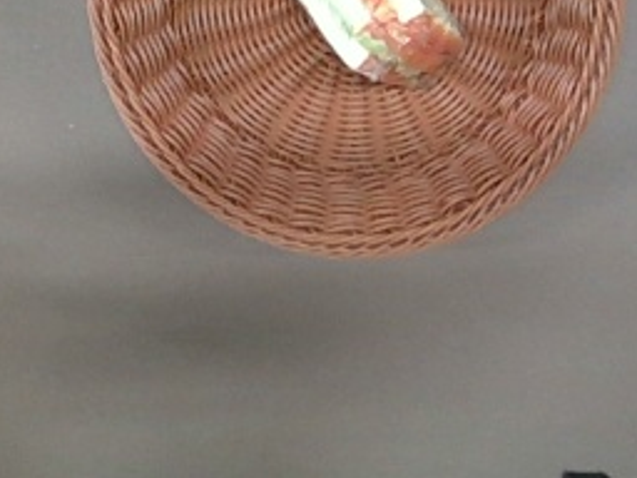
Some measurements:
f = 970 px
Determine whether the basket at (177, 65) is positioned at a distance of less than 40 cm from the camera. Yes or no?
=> no
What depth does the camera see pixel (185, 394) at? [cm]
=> 66.3 cm from the camera.
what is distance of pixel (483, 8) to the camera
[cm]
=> About 55.9 cm.
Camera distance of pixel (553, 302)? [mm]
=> Approximately 628 mm.
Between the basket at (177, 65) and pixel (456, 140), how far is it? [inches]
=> Roughly 6.9 in in a straight line.
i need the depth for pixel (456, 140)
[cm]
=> Around 58.5 cm.
